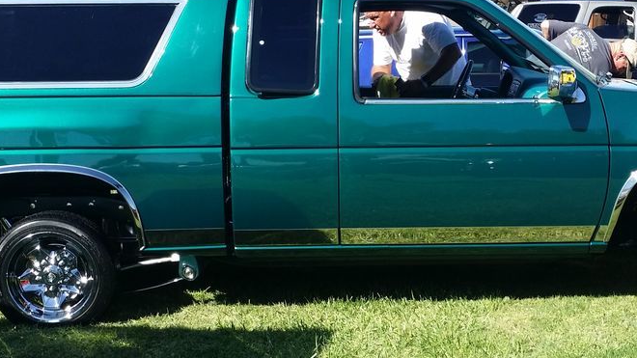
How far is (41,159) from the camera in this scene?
5.38m

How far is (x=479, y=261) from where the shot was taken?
5.75 metres

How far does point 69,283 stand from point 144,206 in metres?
0.69

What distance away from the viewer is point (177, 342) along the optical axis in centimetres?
534

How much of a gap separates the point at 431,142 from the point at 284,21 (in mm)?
1064

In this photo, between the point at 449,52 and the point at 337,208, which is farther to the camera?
the point at 449,52

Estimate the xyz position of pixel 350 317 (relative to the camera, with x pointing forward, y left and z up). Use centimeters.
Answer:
(568, -19, -80)

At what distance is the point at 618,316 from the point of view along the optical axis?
222 inches

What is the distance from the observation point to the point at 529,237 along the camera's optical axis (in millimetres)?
5590

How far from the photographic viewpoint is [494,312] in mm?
5763

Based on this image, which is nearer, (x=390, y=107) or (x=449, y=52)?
(x=390, y=107)

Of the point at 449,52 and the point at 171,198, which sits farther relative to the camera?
the point at 449,52

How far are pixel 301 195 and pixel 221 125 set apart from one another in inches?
22.5

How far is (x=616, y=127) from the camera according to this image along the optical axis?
5469mm

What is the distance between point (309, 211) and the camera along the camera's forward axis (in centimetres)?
547

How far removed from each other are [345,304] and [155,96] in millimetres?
1676

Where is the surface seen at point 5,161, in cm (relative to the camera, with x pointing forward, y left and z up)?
(537, 167, 9)

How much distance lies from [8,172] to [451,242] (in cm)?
244

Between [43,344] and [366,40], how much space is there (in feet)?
16.4

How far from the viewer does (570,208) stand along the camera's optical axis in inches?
218

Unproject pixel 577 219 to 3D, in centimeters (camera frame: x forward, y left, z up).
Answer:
(556, -147, -23)
